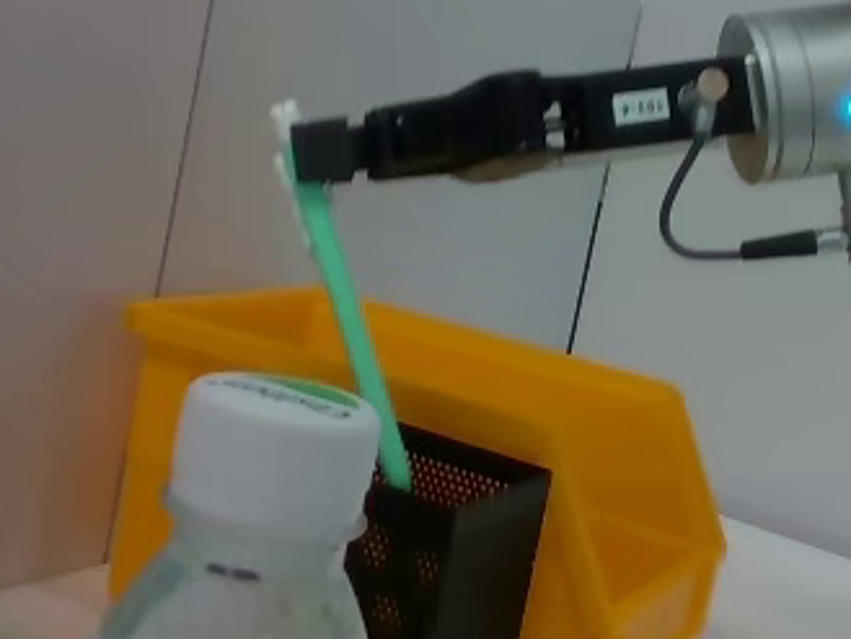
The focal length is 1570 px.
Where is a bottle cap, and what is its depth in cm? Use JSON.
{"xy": [278, 451], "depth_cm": 24.1}
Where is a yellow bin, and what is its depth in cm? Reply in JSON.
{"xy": [632, 529], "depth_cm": 67.1}
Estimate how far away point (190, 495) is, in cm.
24.5
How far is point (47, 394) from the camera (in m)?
0.617
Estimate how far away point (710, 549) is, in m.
0.660
